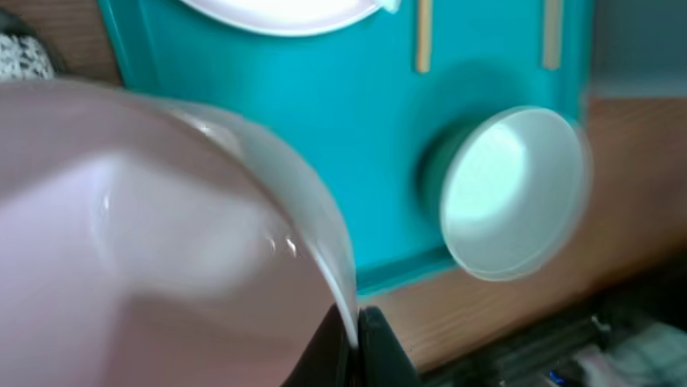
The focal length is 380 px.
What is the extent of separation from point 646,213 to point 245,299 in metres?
0.416

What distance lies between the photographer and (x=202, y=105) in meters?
0.211

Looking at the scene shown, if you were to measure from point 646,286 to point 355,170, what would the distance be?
0.343 meters

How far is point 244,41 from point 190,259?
13.1 centimetres

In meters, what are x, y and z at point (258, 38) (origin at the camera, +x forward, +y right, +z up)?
(0.216, -0.048, 0.088)

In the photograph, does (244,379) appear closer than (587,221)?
Yes

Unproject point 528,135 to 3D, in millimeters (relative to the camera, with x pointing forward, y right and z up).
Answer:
(270, 135, 43)

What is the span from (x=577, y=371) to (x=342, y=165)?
1.105 feet

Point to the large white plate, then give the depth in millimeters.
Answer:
(145,235), 140 millimeters

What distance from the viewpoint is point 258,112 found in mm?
228

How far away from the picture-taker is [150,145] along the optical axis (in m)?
0.125

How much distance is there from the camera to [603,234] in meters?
0.361

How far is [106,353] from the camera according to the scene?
0.133 metres

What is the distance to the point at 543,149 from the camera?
272mm

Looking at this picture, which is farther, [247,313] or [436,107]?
[436,107]

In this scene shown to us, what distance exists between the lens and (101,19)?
0.629 ft

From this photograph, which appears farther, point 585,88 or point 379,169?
point 585,88

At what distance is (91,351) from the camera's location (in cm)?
12.9
